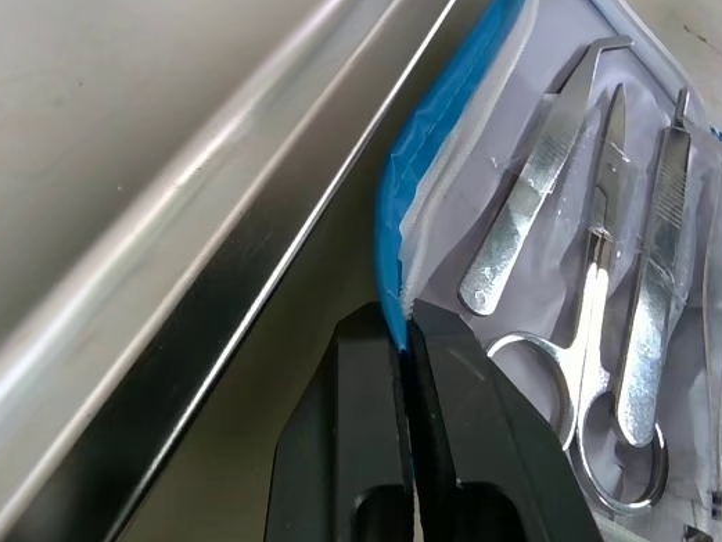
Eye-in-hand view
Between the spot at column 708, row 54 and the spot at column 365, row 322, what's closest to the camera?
spot at column 365, row 322

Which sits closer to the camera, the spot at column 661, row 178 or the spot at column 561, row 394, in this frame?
spot at column 561, row 394

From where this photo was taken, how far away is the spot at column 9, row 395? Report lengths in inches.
3.2

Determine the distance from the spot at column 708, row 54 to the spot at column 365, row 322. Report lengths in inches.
9.1

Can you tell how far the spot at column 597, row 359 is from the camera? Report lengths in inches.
4.6

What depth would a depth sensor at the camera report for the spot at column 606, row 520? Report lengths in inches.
4.0

